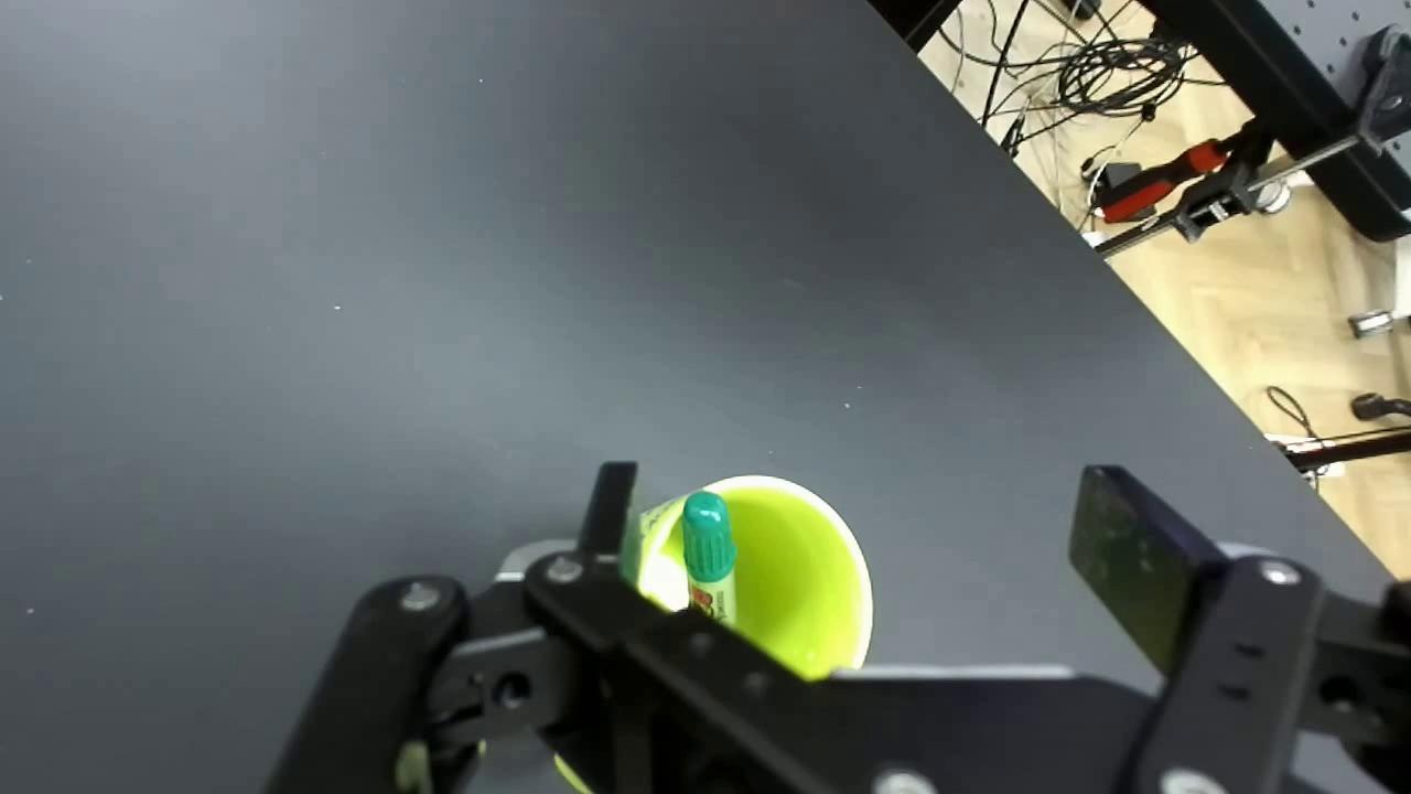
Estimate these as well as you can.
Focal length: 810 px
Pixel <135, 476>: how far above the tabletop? Relative to the tabletop, the height of pixel <135, 476> is 0.0 centimetres.
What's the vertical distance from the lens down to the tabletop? The lens's height over the tabletop is 34.7 centimetres.
